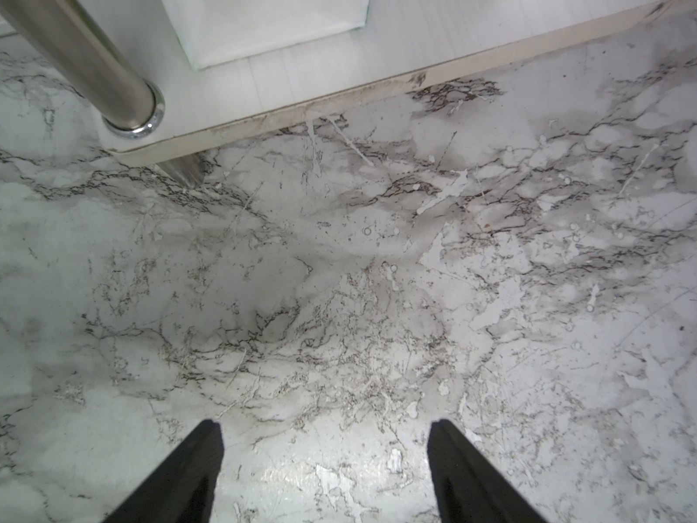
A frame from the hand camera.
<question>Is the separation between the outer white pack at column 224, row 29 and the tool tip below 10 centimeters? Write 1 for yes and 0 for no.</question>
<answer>0</answer>
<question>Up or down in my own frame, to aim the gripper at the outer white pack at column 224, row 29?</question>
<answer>up</answer>
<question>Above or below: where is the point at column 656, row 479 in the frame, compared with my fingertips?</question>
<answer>below</answer>
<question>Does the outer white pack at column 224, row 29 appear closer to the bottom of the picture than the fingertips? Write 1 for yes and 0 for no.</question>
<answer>0</answer>
